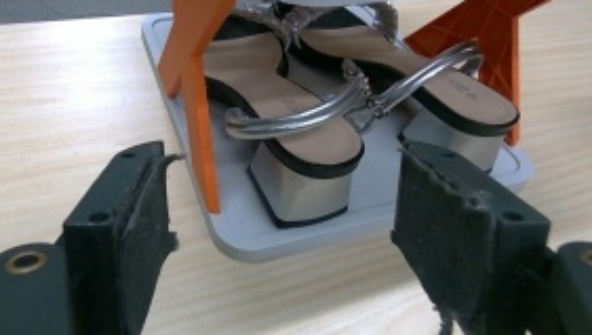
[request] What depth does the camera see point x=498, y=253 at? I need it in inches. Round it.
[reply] 3 in
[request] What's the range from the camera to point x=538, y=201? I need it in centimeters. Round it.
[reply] 35 cm
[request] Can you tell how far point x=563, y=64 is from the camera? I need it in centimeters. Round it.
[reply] 49 cm
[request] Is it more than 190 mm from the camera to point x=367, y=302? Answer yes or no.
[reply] Yes
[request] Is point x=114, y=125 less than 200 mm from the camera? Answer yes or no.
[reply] No
